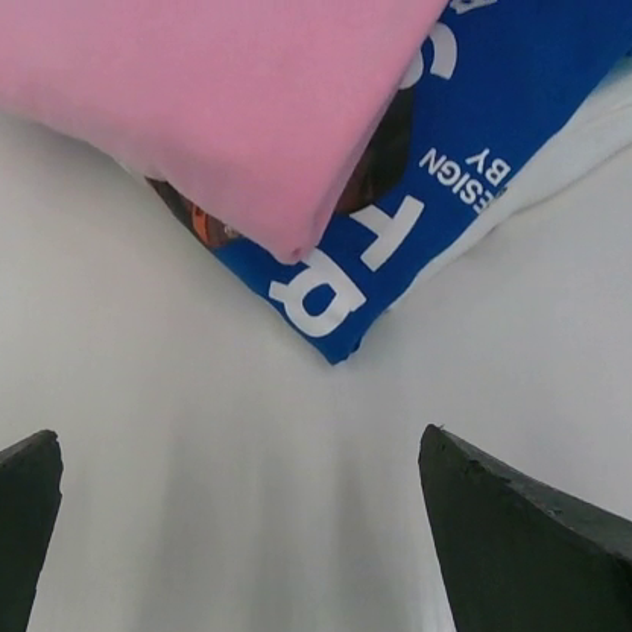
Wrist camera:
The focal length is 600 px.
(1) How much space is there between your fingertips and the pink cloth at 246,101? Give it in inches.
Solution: 4.1
